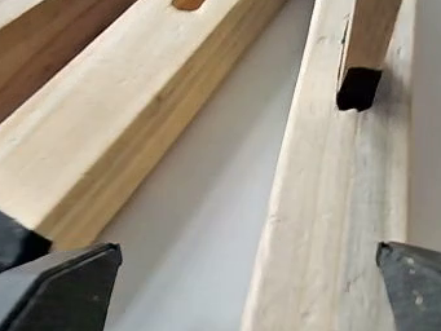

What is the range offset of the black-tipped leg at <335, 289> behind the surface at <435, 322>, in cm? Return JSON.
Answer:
{"estimate_cm": 2.3}
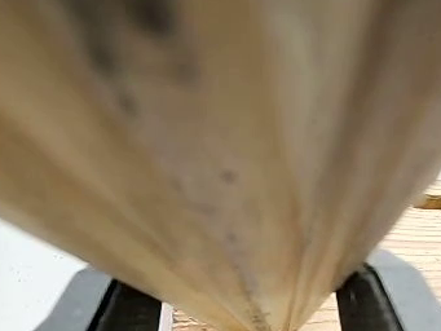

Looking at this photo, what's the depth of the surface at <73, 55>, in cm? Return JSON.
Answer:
{"estimate_cm": 4.1}
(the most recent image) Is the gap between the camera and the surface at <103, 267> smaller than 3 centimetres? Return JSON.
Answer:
{"estimate": false}
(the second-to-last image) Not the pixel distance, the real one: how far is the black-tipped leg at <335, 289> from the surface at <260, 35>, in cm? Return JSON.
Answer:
{"estimate_cm": 11.5}
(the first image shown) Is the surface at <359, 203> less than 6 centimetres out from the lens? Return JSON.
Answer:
{"estimate": false}
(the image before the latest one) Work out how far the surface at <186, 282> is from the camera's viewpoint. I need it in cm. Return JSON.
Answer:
{"estimate_cm": 10.8}
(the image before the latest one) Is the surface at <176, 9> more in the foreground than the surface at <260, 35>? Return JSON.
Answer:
{"estimate": true}
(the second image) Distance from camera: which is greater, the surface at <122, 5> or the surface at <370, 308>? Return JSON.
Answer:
{"estimate": "surface at <370, 308>"}
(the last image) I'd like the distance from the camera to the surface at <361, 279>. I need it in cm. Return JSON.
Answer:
{"estimate_cm": 6.9}
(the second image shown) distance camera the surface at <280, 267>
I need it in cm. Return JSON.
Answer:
{"estimate_cm": 6.4}
